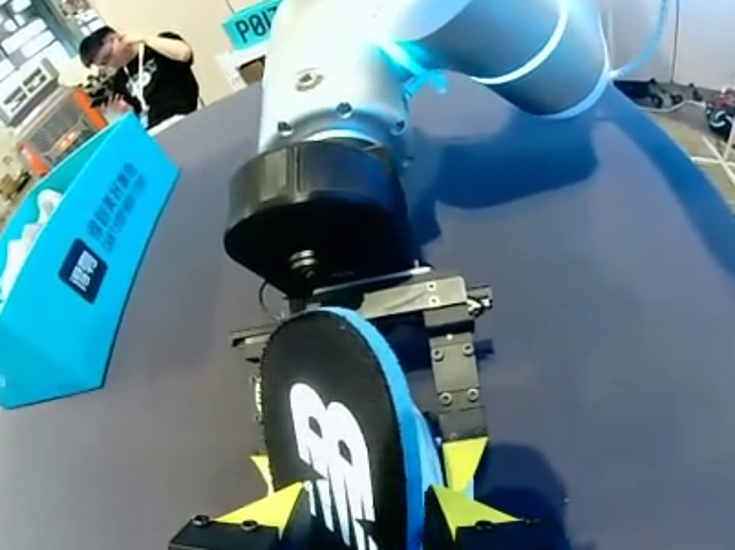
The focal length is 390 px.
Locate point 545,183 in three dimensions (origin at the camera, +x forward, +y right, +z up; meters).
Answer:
(0.311, 0.155, 0.086)

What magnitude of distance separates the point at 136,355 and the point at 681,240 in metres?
0.504

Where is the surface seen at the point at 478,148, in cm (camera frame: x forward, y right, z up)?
(36.5, 10.9, 13.0)

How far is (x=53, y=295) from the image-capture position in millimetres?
285

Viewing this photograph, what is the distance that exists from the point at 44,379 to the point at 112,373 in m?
0.091

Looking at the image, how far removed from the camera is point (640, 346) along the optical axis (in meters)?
0.201

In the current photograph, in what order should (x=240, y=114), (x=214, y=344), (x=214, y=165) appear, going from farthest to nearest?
(x=240, y=114), (x=214, y=165), (x=214, y=344)

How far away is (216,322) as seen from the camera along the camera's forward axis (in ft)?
1.048

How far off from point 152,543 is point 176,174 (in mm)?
515

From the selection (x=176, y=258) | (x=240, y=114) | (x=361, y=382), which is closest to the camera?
(x=361, y=382)

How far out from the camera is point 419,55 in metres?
0.227

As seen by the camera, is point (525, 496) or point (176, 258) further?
point (176, 258)

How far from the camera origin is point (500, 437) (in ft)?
0.643

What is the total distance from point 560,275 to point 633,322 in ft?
0.206

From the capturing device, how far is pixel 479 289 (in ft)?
0.571

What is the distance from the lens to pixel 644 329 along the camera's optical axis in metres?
0.206

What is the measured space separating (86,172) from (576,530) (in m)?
0.552

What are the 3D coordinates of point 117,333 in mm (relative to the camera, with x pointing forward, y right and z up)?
(360, -276, -54)

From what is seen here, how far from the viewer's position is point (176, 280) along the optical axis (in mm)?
377

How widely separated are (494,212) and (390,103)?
0.141m

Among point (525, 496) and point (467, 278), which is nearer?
point (525, 496)

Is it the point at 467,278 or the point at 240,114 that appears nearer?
the point at 467,278

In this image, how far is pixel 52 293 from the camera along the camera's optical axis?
0.283 metres
